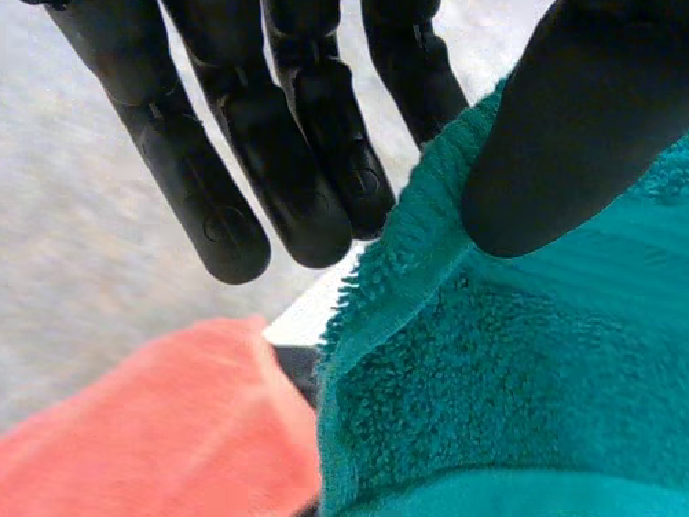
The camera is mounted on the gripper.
Of the two, the point at 201,468 and the point at 30,121, which is closest to the camera?

The point at 201,468

Which sits in front relative to the camera, the point at 260,483 or the point at 294,367?

The point at 260,483

Compared with the point at 475,79, is the point at 65,233 farther from the camera? Yes or no?

No

What's the range from the camera to the point at 286,347?

42.4 centimeters

In three-dimensional space, how far apart are the point at 294,367 and the point at 201,468?

13.1 centimeters

Tell me how far it is between the point at 30,121 and the point at 286,347.

35.4 centimeters

